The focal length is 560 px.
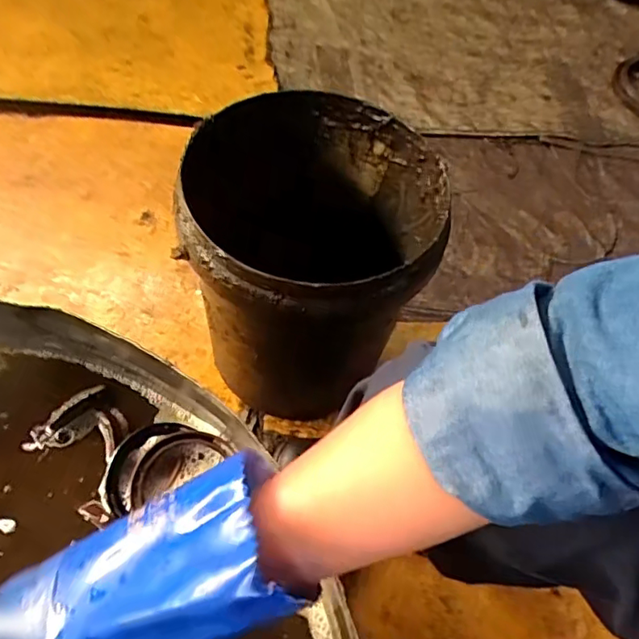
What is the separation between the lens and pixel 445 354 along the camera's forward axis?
282 millimetres

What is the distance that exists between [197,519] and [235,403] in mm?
529

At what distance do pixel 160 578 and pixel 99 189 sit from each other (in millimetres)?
908

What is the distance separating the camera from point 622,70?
113.8cm

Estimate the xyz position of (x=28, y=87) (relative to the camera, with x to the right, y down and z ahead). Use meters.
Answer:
(-0.601, -0.480, 1.168)

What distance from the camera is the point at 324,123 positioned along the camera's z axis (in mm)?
684

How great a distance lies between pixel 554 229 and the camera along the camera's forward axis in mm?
957

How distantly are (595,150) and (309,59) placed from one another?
0.58 metres

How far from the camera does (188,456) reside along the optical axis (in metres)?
0.45

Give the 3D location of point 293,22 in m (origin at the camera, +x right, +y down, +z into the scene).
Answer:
(-0.057, -0.644, 1.223)

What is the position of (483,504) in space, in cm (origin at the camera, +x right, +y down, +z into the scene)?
(7.6, 8.5, 26.0)

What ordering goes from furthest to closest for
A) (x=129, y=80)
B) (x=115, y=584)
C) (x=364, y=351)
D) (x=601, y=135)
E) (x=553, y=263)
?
(x=129, y=80)
(x=601, y=135)
(x=553, y=263)
(x=364, y=351)
(x=115, y=584)

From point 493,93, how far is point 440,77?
10.3cm

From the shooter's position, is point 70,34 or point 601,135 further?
point 70,34

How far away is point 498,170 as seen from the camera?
98.5cm

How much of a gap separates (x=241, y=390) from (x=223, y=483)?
500 millimetres

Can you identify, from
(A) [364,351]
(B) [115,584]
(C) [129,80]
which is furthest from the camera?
(C) [129,80]

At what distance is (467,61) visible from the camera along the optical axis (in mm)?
1059

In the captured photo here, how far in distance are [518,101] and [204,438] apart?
0.88 metres

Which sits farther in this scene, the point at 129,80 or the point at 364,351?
the point at 129,80

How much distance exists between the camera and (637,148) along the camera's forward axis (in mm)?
1047

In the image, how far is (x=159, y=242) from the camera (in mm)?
946

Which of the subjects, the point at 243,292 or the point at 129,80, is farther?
the point at 129,80
